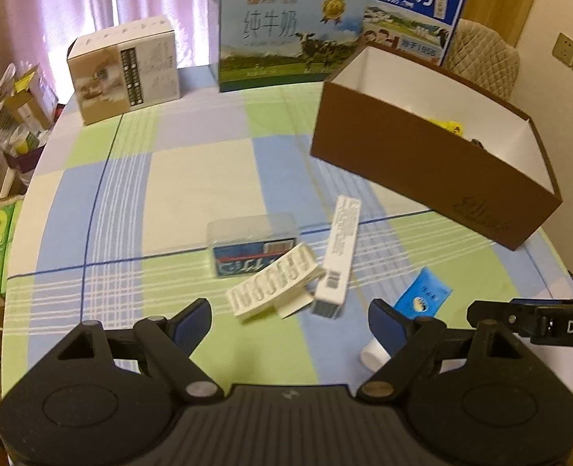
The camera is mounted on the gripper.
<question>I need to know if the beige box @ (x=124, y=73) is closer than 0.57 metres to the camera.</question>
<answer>yes</answer>
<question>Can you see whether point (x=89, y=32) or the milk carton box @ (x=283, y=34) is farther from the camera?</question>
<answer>point (x=89, y=32)</answer>
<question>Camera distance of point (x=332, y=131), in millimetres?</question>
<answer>roughly 366 millimetres</answer>
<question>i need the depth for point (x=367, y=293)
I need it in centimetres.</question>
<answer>roughly 30.2 centimetres</answer>
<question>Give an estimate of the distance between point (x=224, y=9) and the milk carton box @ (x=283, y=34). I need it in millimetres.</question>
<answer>roughly 120 millimetres</answer>
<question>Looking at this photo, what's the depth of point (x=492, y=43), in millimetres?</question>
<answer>roughly 591 millimetres</answer>
